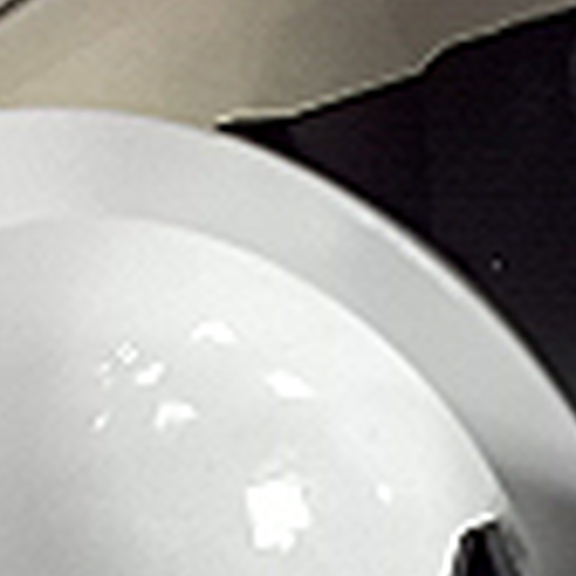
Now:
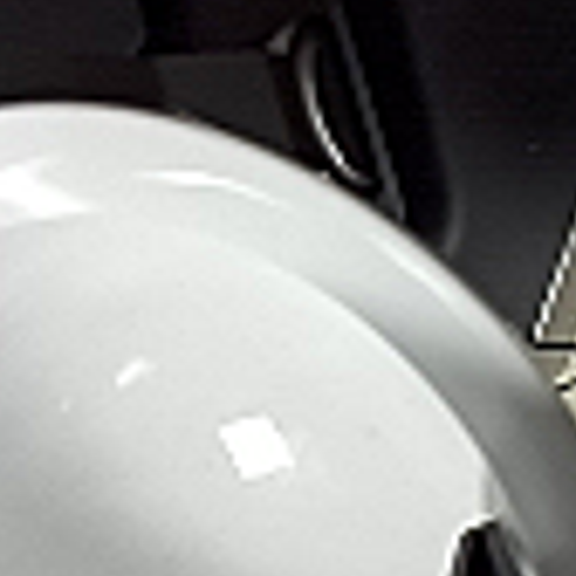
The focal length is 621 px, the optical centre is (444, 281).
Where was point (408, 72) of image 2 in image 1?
hidden
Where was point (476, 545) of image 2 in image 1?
on the gripper
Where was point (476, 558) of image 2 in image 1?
on the gripper
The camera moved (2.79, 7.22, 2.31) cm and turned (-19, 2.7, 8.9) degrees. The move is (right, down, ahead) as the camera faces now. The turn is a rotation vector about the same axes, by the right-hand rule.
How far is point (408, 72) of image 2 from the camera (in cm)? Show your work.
In image 1: hidden, so can't triangulate
Depth by eye ~ 42.6 cm
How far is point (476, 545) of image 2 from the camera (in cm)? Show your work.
In image 1: it moves with the camera, so can't triangulate
Depth by eye ~ 10.9 cm
